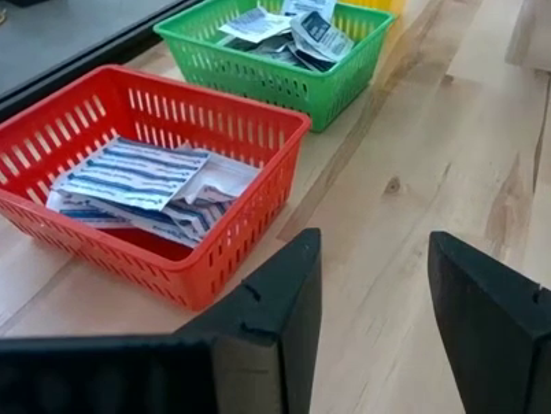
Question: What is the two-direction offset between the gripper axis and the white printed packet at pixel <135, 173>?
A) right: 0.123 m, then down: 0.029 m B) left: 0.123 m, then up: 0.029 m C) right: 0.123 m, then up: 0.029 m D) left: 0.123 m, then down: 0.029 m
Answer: D)

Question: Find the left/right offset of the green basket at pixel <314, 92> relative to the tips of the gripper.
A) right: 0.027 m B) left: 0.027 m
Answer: B)

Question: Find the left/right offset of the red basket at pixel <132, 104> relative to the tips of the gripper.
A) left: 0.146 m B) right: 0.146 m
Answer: A)

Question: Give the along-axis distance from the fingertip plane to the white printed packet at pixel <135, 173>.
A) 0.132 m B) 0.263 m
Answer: A)

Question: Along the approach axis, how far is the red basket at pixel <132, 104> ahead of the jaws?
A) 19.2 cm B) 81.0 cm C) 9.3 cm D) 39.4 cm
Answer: A)

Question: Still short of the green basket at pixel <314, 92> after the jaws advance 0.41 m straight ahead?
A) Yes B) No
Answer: B)

